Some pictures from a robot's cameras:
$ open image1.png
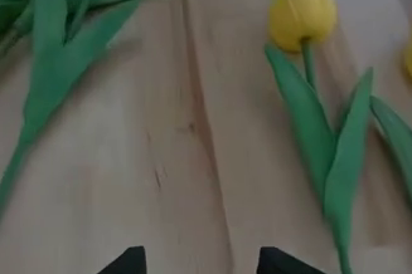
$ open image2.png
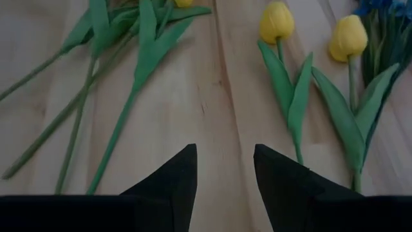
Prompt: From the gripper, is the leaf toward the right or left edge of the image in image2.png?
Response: right

